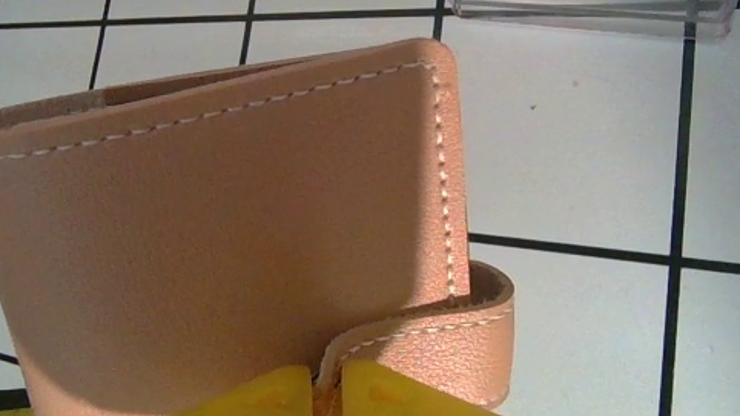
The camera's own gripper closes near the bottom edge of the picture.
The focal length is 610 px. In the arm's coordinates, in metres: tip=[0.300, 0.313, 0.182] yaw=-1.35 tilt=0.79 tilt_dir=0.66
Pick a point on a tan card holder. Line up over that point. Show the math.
Tan card holder: pixel (192, 234)
Spot straight below the gripper: (491, 349)
Error right in the image: about -0.008 m
Error up in the image: about 0.023 m
Image right, in the arm's axes = (cos(yaw), sin(yaw)) = (cos(-1.35), sin(-1.35)) = (0.219, -0.976)
Image up, in the arm's axes = (-sin(yaw), cos(yaw)) = (0.976, 0.219)
Move = error right * image right + error up * image up = -0.008 * (0.219, -0.976) + 0.023 * (0.976, 0.219) = (0.021, 0.013) m
Target = tip + move = (0.300, 0.313) + (0.021, 0.013) = (0.321, 0.326) m
Distance to move = sqrt(0.021^2 + 0.013^2) = 0.025 m
Lined up before the move (within 0.02 m)? 0.025 >= 0.02, so no
